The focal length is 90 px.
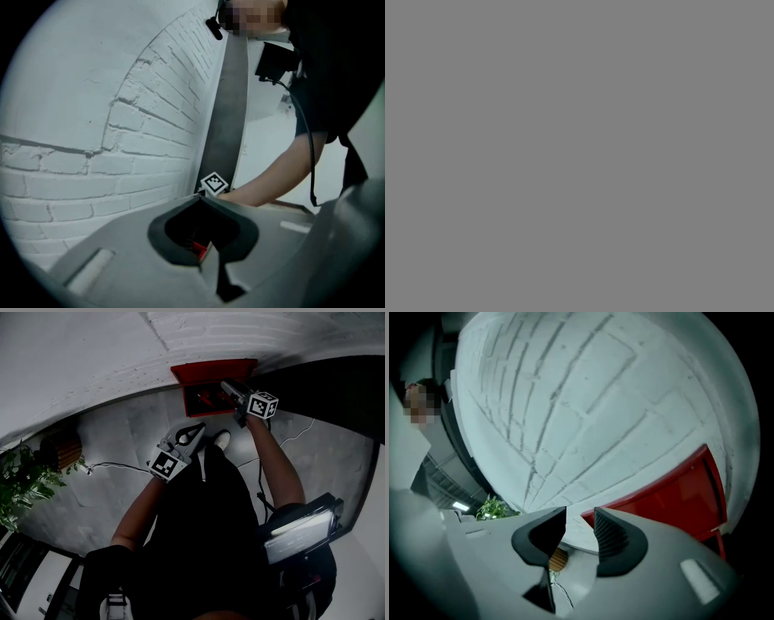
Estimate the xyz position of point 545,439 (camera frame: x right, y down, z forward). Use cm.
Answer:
(-7.7, -5.4, 18.1)

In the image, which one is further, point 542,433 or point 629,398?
point 542,433

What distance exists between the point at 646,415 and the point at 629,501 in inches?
6.33

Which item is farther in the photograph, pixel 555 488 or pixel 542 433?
pixel 555 488

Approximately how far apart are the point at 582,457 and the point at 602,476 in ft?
0.16

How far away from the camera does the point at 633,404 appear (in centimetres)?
8.8

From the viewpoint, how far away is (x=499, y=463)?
1.328ft

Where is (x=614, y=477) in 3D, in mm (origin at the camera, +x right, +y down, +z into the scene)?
(58, 24, 158)

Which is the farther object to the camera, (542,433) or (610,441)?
(542,433)

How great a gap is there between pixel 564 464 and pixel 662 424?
0.18 m

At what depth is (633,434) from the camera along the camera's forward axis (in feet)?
0.35

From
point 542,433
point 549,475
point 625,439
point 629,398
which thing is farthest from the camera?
point 549,475

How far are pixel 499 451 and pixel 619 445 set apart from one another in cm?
47.5

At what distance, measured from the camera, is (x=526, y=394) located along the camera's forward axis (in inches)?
5.40

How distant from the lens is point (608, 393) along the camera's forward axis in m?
0.09

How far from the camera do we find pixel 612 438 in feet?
0.40

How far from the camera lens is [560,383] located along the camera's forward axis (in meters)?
0.11

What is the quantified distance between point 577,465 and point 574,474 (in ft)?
0.09

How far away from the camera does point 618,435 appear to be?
0.382 feet

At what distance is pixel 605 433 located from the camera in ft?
0.41

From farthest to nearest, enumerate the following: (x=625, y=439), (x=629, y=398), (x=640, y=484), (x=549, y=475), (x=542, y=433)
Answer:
1. (x=549, y=475)
2. (x=542, y=433)
3. (x=640, y=484)
4. (x=625, y=439)
5. (x=629, y=398)

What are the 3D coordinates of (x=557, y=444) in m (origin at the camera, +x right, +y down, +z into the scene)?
(-0.050, -0.040, 0.176)

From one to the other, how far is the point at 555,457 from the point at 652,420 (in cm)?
18.4
